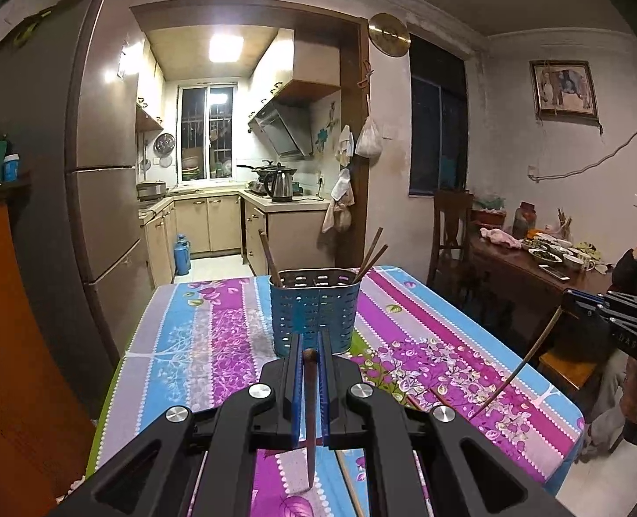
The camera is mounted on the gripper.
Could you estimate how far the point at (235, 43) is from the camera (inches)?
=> The camera is 74.8 in from the point at (235, 43).
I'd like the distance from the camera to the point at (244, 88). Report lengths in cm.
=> It's roughly 302.0 cm from the lens.
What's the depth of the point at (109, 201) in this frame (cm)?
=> About 74.9 cm from the camera.
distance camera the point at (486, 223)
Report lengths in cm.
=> About 192.9 cm from the camera.
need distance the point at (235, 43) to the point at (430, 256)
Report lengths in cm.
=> I'd say 268.3 cm.
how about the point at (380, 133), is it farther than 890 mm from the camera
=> Yes.
